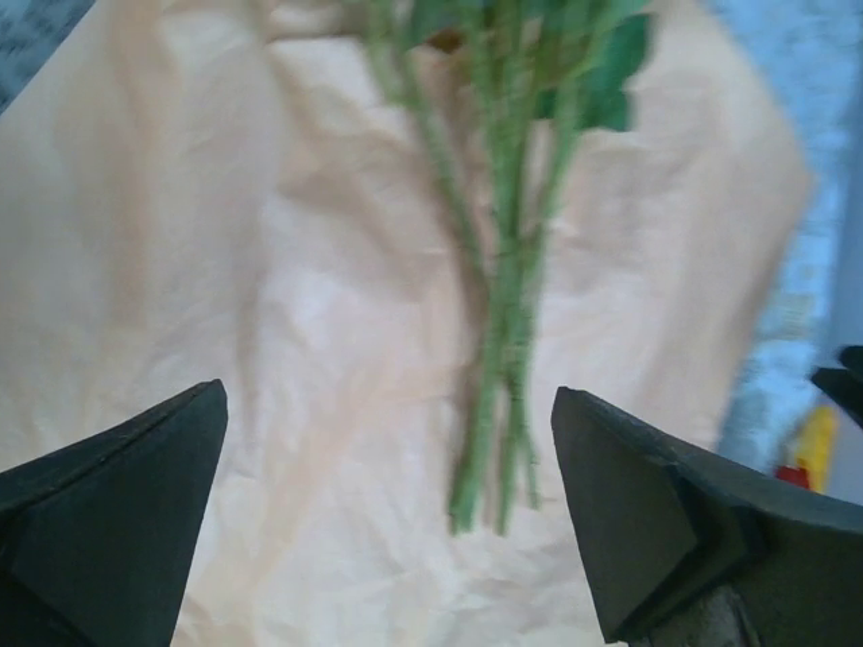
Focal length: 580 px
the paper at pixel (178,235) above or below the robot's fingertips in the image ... Above.
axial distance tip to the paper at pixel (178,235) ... 7.1 centimetres.
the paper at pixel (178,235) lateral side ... Left.
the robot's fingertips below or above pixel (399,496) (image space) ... Above.
